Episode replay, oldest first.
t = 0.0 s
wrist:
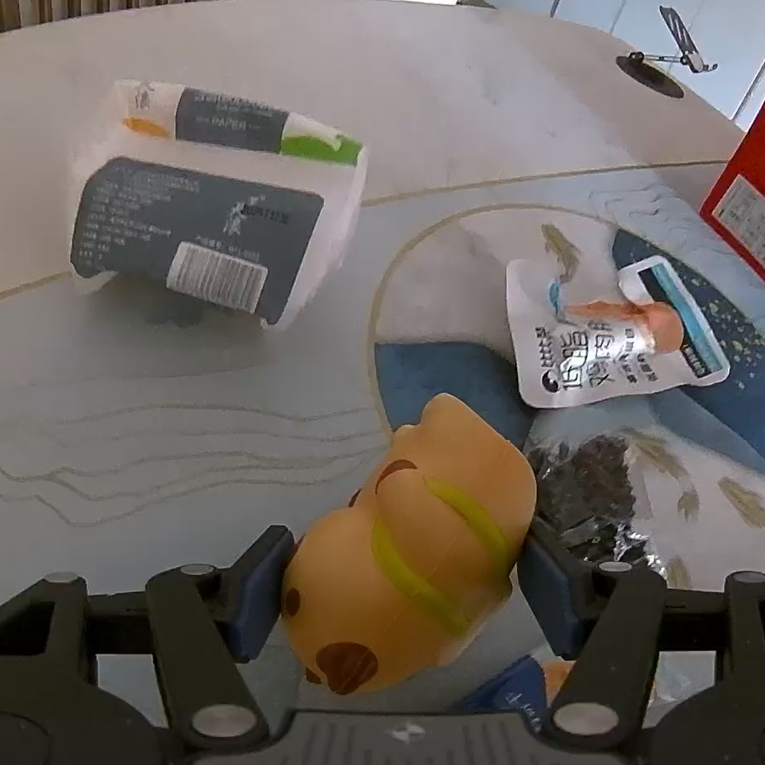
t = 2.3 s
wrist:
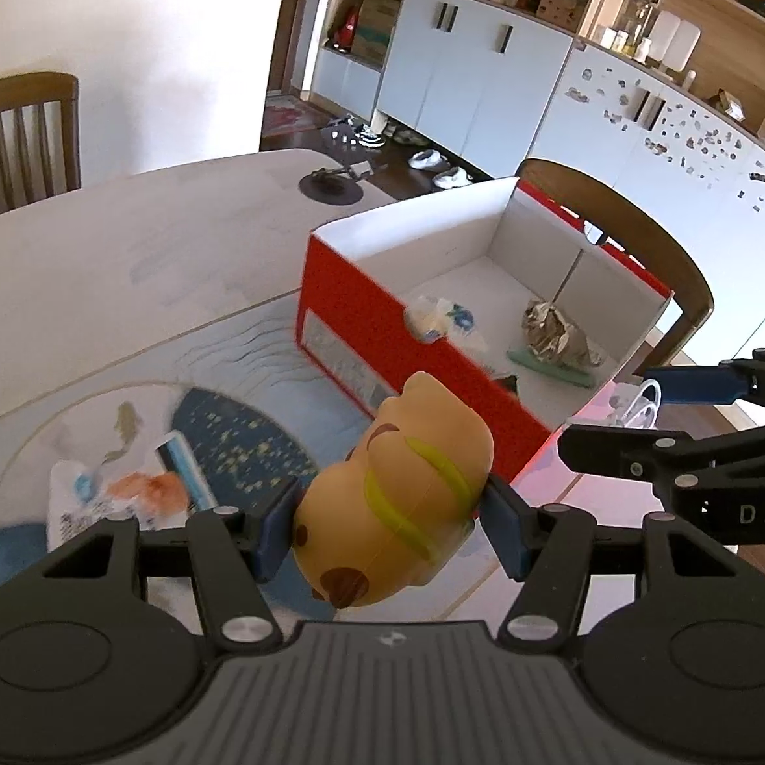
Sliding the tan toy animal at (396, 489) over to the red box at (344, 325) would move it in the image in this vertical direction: up.
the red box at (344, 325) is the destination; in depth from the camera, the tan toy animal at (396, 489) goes farther
